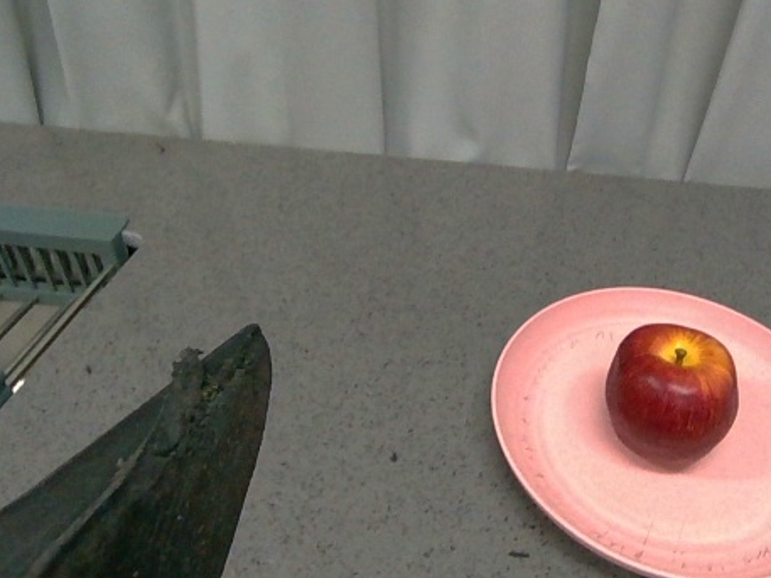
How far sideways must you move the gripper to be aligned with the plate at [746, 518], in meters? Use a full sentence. The left-right offset of the plate at [746, 518] with respect to the end effector is 0.142 m to the right.
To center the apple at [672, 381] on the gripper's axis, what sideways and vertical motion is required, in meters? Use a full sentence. To line the gripper up with the apple at [672, 381] in its own frame, it should move 0.096 m to the right and 0.196 m down.
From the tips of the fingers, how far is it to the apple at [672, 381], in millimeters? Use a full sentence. The Euclidean distance from the gripper fingertips to the apple at [672, 381] is 297 mm.
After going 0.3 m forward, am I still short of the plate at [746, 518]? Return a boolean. False
